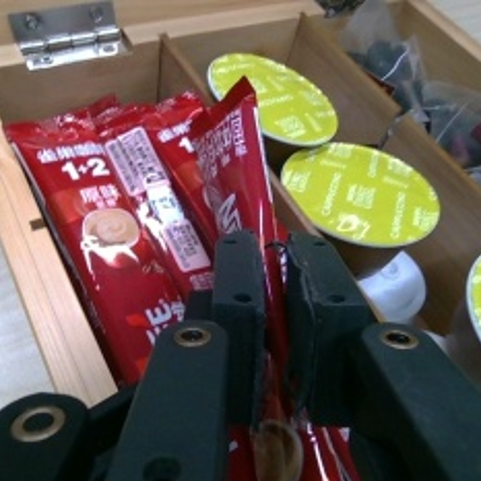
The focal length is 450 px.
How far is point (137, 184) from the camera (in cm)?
13.8
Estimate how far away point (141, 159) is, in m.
0.14
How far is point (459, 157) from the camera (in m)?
0.20
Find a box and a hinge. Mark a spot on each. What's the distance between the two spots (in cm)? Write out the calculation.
Box: at (180, 34), depth ≈ 17.7 cm
Hinge: at (65, 36), depth ≈ 16.5 cm
Gap in the image plane ≈ 4.2 cm
Depth gap = 17.7 − 16.5 = 1.2 cm
Total distance = √(gap in the image plane² + depth gap²) = √(4.2² + 1.2²) = 4.4 cm
